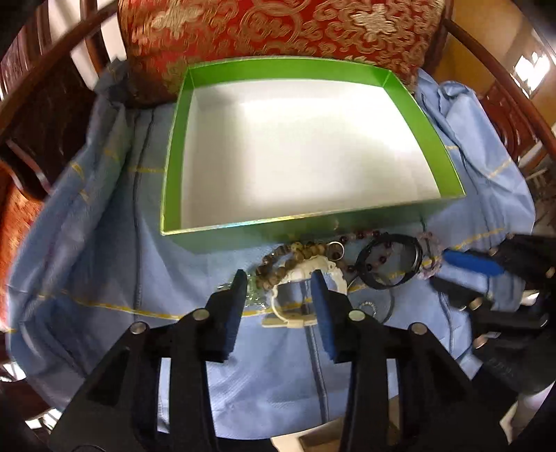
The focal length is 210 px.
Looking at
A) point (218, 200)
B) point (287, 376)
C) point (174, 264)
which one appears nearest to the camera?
point (287, 376)

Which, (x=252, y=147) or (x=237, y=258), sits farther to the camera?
(x=252, y=147)

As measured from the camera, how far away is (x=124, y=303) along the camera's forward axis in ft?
0.506

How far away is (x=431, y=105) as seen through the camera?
0.267 metres

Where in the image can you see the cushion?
(278, 27)

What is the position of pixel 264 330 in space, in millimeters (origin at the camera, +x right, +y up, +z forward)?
(-11, -96, 170)

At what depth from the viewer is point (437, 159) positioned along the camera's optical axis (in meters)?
0.185

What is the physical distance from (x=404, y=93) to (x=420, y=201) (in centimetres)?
16.8

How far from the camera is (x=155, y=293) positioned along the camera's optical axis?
0.561 ft

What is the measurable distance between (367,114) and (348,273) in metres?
0.229

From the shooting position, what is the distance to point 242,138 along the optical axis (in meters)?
0.237

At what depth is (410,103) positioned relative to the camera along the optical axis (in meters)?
0.202

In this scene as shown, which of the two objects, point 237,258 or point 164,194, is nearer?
point 164,194

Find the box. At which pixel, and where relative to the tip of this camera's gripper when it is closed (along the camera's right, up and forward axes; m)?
(448, 181), offset (0.186, 0.078, 0.044)

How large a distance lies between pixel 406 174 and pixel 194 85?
0.292m

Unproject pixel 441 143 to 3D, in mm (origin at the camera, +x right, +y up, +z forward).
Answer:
(181, 85, 172)

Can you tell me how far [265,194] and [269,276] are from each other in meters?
0.089

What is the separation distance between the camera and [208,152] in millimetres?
227

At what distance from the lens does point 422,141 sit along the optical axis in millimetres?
203
